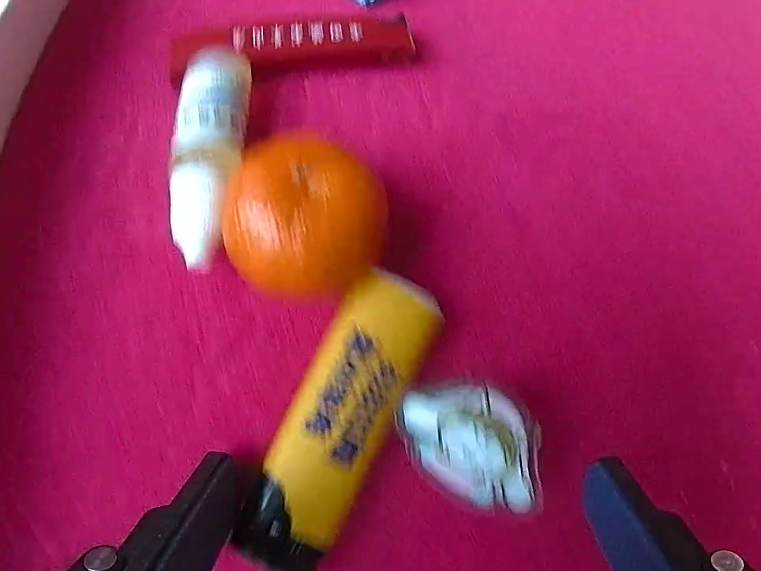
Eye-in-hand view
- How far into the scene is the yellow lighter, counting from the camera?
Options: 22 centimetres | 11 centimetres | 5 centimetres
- 11 centimetres
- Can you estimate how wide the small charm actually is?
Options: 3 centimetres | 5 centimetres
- 3 centimetres
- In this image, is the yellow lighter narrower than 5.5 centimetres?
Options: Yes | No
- Yes
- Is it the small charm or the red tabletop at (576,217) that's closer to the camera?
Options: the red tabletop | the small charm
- the small charm
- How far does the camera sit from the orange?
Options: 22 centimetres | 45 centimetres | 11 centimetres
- 11 centimetres
